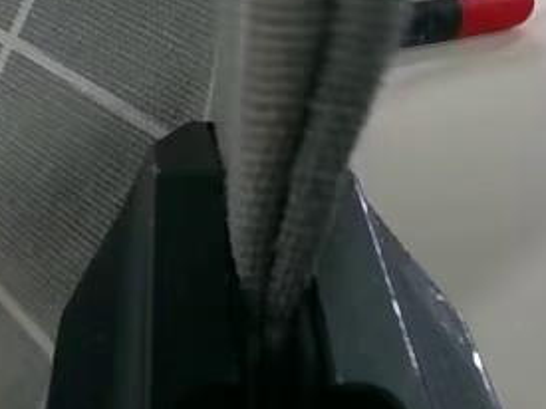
Q1. The spot at pixel x=445, y=36 is how far from the camera (cm)? Roughly is fine.
A1. 28

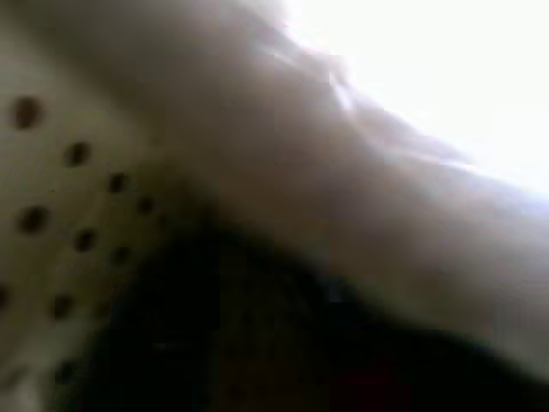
Q2. The spot at pixel x=364, y=206 is how far from the camera (cm)? Roughly is fine.
A2. 7

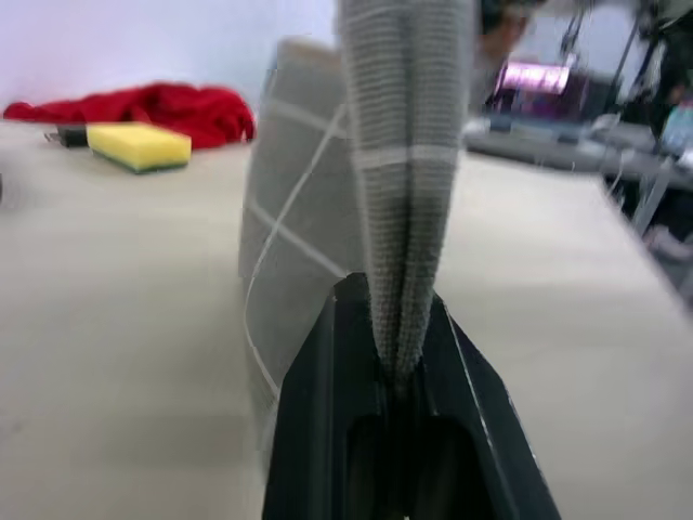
Q3. The spot at pixel x=149, y=87 is how far from the camera (cm)? Roughly is fine.
A3. 56

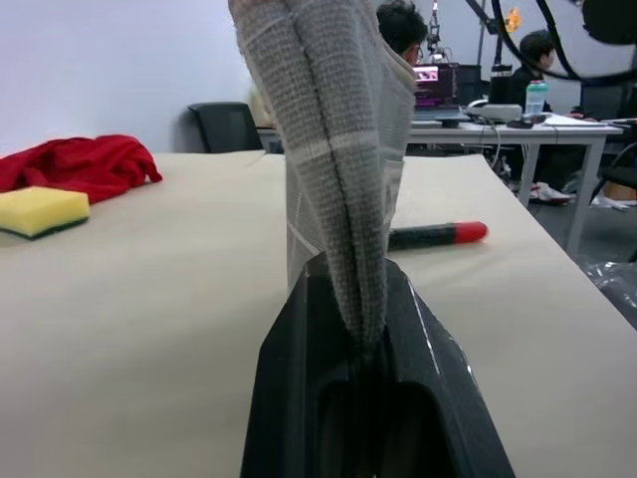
Q4. The spot at pixel x=324, y=91 is how far from the camera (cm)? Roughly is fine.
A4. 6

